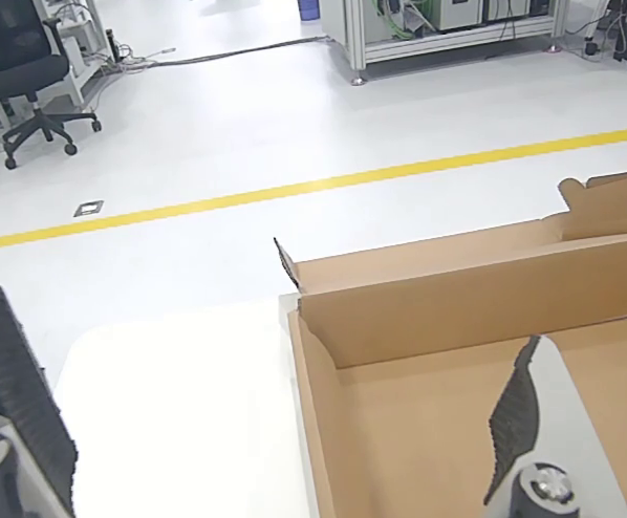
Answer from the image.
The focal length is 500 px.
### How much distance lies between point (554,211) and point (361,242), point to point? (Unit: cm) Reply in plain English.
The distance is about 66 centimeters.

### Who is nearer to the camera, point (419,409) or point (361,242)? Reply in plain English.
Should be point (419,409).

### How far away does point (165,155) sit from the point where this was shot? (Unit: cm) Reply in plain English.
258 centimeters from the camera.

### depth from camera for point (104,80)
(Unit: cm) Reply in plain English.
About 374 centimeters.

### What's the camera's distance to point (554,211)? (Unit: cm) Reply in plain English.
Approximately 180 centimeters.

